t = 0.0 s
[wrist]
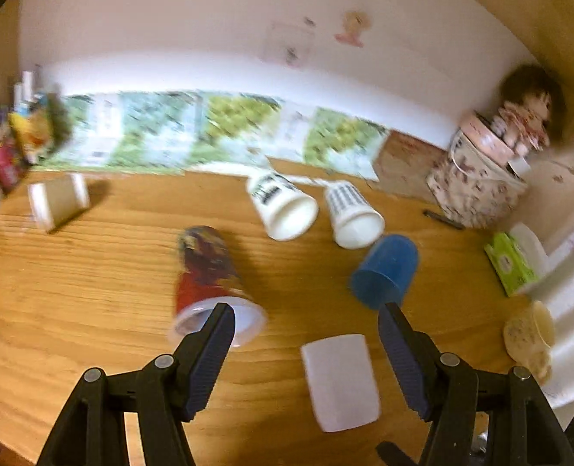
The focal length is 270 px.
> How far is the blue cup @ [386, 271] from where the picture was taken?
~28 cm
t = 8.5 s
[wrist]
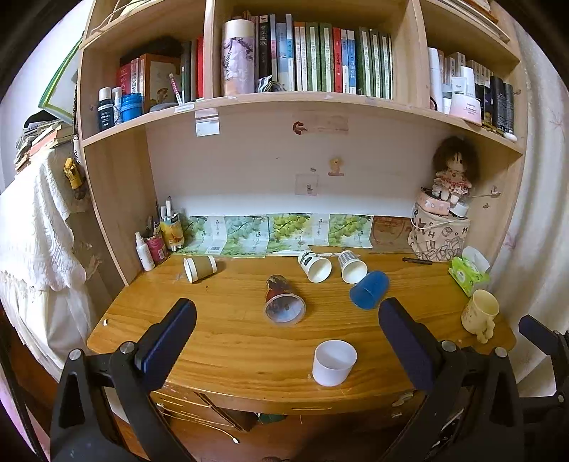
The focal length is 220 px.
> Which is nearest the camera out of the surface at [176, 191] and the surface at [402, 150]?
the surface at [402, 150]
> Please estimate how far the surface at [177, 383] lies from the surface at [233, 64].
~60 cm
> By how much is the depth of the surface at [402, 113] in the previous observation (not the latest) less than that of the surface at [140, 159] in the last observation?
14 cm
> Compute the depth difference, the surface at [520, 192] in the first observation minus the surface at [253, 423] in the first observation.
~21 cm
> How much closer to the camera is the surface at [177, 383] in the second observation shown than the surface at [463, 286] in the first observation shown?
8 cm
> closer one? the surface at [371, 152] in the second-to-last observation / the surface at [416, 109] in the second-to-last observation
the surface at [416, 109] in the second-to-last observation
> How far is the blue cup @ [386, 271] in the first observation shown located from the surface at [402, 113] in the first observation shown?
~34 cm
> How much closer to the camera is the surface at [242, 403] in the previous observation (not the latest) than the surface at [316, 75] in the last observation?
17 cm
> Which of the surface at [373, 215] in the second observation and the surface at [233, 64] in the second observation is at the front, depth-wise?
the surface at [233, 64] in the second observation
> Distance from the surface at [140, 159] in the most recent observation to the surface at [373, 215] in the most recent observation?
~82 cm
